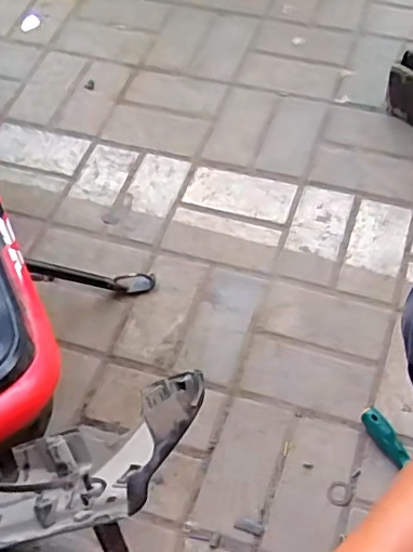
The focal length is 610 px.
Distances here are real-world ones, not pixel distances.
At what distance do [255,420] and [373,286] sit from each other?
0.938ft

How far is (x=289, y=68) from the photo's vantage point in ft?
3.99

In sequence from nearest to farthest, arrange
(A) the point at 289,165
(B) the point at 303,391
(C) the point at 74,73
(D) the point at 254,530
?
1. (D) the point at 254,530
2. (B) the point at 303,391
3. (A) the point at 289,165
4. (C) the point at 74,73

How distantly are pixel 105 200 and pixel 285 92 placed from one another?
1.331 feet

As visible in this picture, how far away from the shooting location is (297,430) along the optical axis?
82.9 centimetres

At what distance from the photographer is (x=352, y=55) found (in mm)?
1234

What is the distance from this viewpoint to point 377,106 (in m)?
1.15

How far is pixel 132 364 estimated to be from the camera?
0.91 metres

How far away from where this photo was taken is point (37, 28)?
133.4cm

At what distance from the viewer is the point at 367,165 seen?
1.06 metres

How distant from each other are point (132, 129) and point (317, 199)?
1.246 feet

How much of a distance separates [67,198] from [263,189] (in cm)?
34.0

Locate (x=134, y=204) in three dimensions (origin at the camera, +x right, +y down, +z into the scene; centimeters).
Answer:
(-12.1, -12.1, 107.1)

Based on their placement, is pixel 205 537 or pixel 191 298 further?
pixel 191 298

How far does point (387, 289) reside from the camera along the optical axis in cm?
93.5

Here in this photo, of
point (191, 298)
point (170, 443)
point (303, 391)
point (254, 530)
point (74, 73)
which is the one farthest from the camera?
point (74, 73)

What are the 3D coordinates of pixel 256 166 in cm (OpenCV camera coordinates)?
(9.3, -19.5, 110.0)

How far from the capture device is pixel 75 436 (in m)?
0.51

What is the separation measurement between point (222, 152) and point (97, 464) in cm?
74.1

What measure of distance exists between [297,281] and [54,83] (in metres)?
0.65

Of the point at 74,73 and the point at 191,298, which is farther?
the point at 74,73

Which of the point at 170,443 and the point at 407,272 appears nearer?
the point at 170,443

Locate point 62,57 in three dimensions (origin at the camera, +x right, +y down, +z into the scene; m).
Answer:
(-0.285, -0.434, 1.286)
